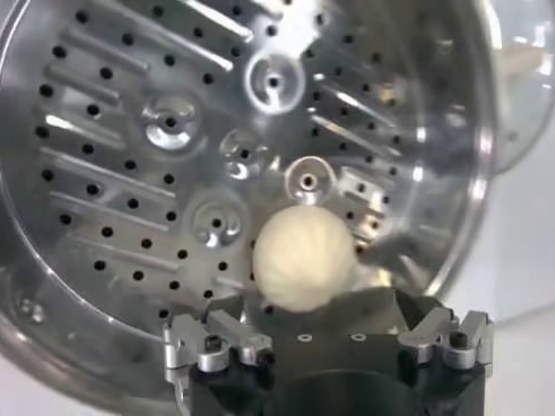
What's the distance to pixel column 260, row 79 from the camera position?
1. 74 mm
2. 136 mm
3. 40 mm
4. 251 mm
4.
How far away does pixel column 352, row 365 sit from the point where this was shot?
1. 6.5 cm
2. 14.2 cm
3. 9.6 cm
2.
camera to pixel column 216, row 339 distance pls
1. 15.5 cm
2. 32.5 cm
1.
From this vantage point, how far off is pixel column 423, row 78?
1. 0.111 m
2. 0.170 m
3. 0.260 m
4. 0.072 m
3.
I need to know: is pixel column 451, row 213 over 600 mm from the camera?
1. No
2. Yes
1.
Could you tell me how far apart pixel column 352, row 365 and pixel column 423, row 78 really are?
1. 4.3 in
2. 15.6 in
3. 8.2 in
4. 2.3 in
3.
